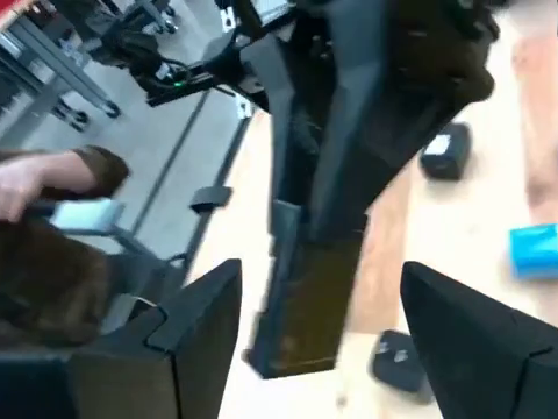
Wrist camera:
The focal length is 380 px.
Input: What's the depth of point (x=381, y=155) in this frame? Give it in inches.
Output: 4.9 inches
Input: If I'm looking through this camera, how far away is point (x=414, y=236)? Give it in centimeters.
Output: 30.6 centimeters
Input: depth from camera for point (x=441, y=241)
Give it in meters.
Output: 0.292 meters
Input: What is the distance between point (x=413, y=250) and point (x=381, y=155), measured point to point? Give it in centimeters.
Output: 19.8 centimeters
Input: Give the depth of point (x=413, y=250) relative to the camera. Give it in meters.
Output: 0.300 meters
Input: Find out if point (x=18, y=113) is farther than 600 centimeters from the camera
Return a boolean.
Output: false
